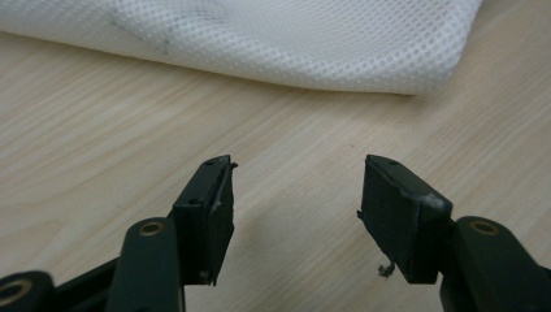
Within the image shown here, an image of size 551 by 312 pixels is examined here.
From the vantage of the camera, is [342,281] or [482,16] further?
[482,16]

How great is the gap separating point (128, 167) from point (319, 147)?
106 mm

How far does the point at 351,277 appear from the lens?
130 millimetres

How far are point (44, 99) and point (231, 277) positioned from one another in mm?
162

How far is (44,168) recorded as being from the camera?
0.158 meters

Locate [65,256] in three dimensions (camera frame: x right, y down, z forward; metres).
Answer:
(-0.104, 0.050, 0.139)

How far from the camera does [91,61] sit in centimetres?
18.3

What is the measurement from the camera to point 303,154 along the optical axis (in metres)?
0.154

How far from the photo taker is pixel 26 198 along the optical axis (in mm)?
152

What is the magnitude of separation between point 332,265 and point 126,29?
0.559ft

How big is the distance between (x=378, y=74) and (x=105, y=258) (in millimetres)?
171

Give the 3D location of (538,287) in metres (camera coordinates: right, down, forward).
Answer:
(0.047, 0.024, 0.050)

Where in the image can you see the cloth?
(273,39)

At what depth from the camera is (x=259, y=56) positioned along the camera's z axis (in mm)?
156

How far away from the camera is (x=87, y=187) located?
15.2 cm

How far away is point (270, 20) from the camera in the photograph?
18.0cm
